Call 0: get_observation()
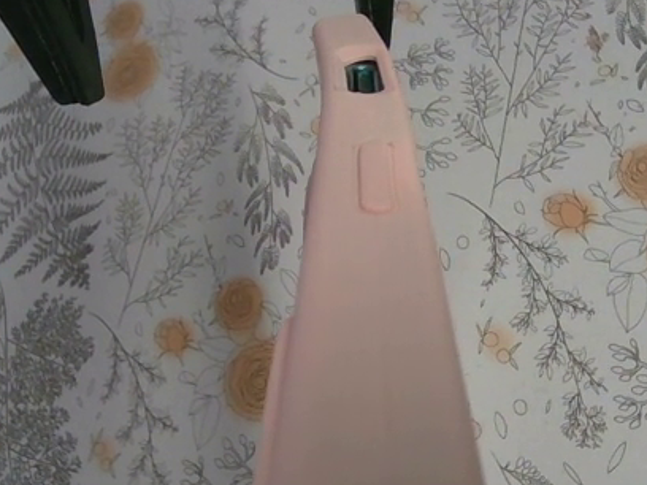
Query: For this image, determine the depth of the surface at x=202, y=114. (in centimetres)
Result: 39.6 cm
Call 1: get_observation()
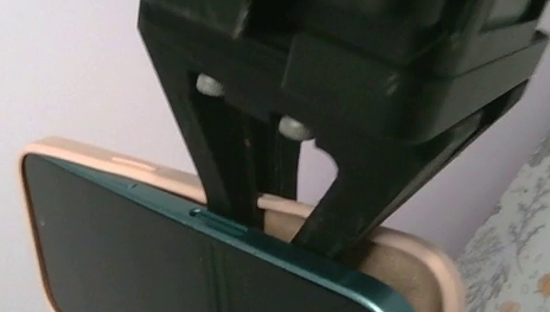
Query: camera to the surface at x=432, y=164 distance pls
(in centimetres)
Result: 7.8 cm
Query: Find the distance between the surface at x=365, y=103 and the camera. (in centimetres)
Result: 6.2 cm
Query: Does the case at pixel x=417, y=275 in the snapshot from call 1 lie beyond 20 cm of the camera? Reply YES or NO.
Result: NO
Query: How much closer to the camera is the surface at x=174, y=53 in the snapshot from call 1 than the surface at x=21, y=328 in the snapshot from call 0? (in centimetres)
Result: 28.9 cm
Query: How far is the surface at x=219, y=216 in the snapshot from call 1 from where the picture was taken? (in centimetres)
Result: 12.1 cm
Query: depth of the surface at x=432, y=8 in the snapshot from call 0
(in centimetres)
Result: 36.7 cm
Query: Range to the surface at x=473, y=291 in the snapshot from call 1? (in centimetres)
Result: 46.0 cm
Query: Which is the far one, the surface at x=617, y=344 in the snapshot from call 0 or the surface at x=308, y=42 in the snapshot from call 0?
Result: the surface at x=308, y=42 in the snapshot from call 0
